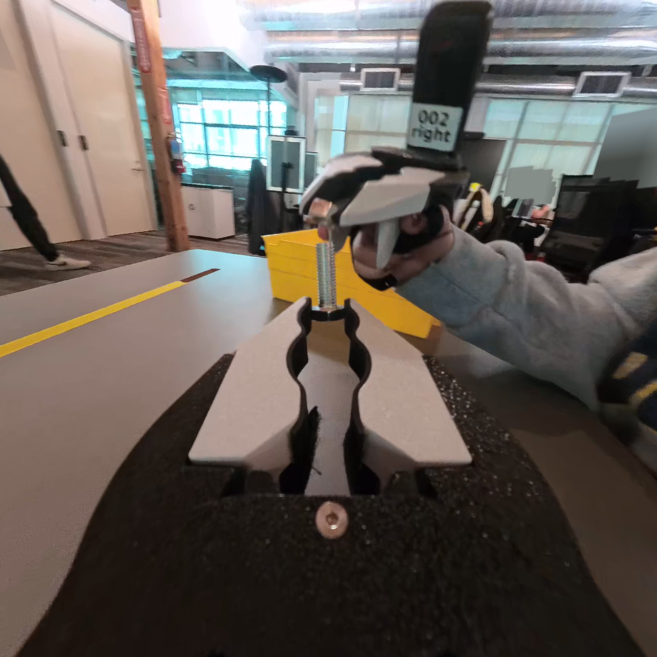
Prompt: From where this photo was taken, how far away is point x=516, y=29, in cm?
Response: ~350.4cm

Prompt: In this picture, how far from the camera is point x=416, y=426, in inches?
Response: ~2.8in

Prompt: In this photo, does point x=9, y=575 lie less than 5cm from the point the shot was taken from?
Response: No

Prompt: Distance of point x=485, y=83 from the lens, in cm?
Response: ~465.5cm

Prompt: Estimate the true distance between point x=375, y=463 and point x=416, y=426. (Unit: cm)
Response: ~1.4cm

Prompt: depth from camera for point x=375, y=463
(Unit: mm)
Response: ~72mm

